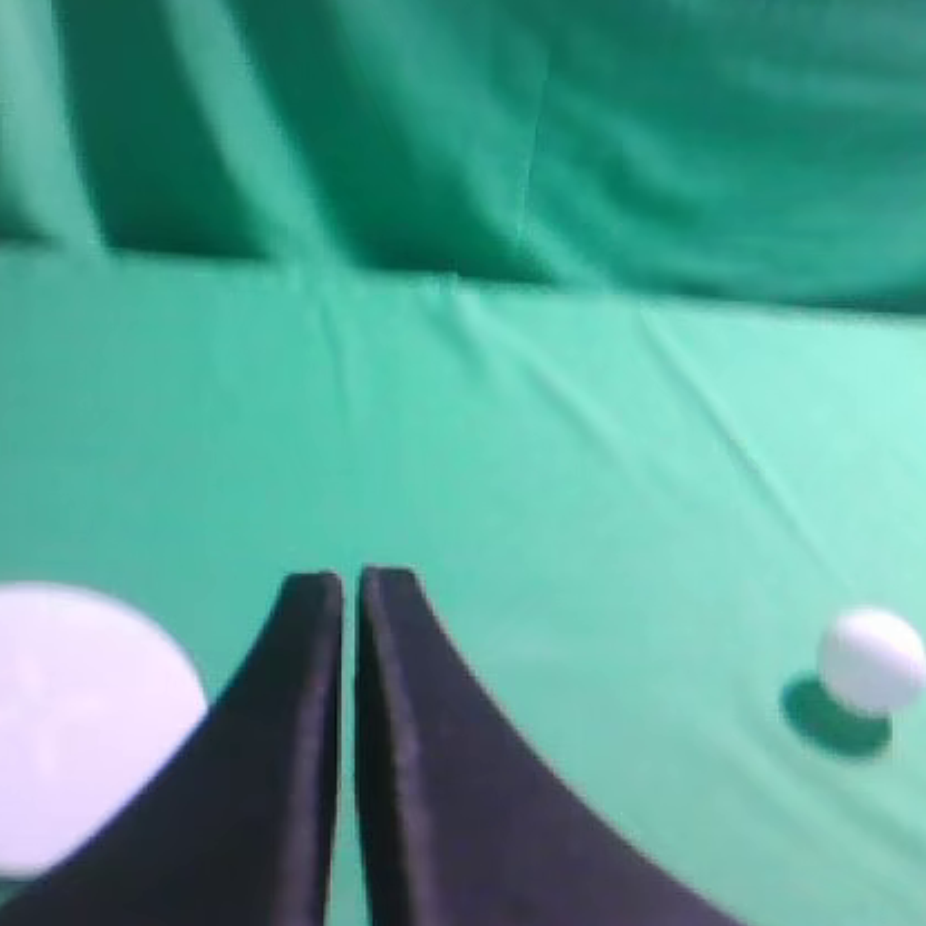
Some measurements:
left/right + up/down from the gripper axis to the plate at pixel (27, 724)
10.7 centimeters left, then 17.3 centimeters down.

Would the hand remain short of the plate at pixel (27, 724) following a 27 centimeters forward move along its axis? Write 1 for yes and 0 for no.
0

